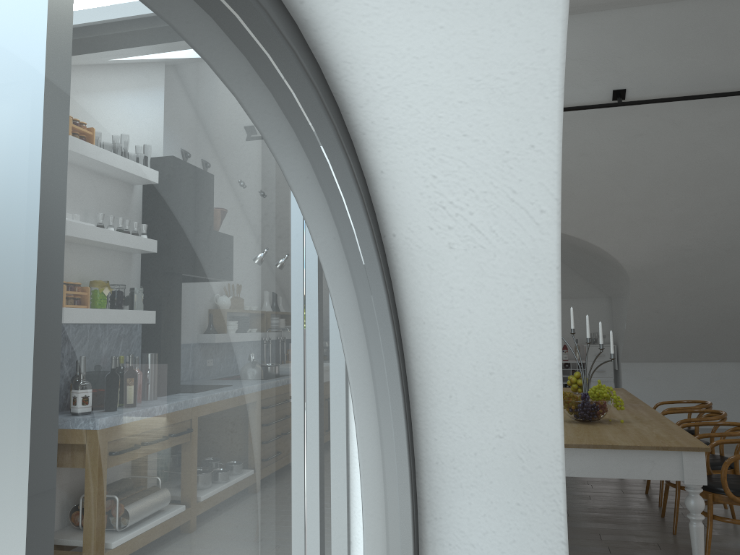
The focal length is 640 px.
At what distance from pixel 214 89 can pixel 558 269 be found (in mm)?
33211

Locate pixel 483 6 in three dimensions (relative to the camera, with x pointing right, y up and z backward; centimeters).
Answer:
(11, 23, -59)

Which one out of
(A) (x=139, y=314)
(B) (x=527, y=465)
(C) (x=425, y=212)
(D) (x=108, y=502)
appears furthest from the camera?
(A) (x=139, y=314)

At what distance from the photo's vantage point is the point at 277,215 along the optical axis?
31436 millimetres

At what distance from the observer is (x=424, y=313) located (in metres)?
1.05

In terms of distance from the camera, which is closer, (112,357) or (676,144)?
(676,144)

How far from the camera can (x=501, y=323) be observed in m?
1.03

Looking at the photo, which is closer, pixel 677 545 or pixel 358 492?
pixel 677 545

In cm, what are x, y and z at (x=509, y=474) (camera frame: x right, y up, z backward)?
(24, -38, -112)

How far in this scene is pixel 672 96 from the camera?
6.02 m

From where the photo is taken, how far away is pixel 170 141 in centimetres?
3343

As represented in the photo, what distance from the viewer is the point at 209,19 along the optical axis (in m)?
15.1

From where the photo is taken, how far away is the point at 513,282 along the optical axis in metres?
0.98

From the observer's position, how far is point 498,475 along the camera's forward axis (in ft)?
3.68

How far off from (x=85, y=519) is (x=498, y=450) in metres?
34.5

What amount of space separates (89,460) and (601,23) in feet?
106

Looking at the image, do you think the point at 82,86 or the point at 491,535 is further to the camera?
the point at 82,86

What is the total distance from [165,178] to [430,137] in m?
34.3

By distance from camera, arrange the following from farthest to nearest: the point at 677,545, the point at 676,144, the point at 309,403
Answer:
the point at 309,403
the point at 676,144
the point at 677,545

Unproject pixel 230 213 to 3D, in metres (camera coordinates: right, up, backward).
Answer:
(-7.25, 2.32, -33.20)

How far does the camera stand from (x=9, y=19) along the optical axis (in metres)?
14.9

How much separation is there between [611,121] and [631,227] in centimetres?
155

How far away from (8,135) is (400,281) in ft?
56.5
